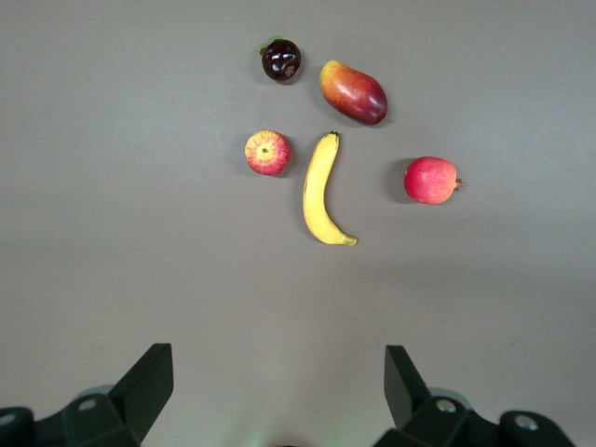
Let me check the distance from the red-yellow mango at x=354, y=92 to the pinkish-red round fruit at x=431, y=180.
It comes to 17.5 cm.
Find the depth of the yellow banana at x=319, y=189.
Roughly 58.8 cm from the viewpoint.
Determine the distance from the apple at x=268, y=152 to the small dark fruit at x=280, y=59.
Roughly 14.1 cm.
